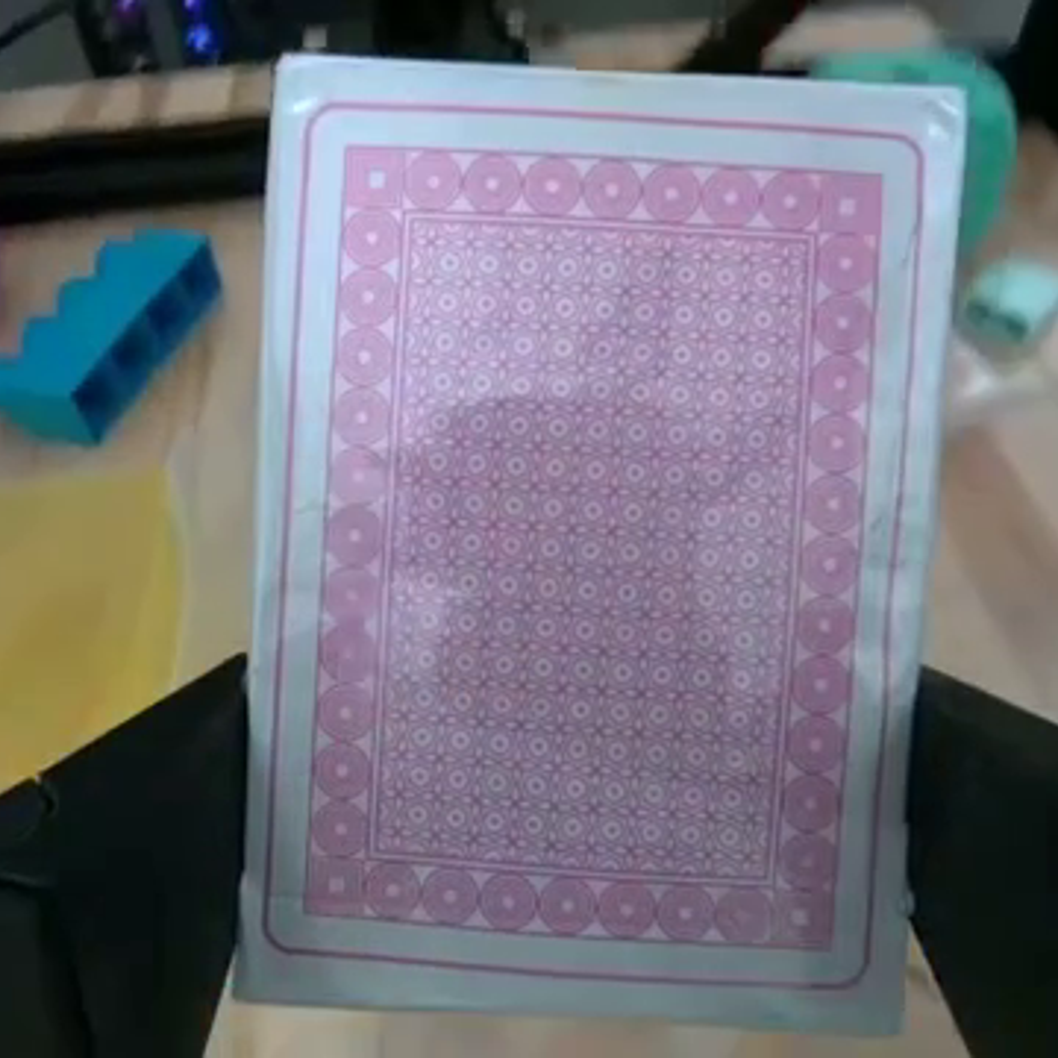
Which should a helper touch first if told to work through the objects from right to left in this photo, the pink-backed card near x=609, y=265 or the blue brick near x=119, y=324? the pink-backed card
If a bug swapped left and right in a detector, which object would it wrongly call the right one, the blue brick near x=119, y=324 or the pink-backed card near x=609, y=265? the blue brick
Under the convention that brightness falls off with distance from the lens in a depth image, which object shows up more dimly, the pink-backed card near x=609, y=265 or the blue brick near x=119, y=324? the blue brick
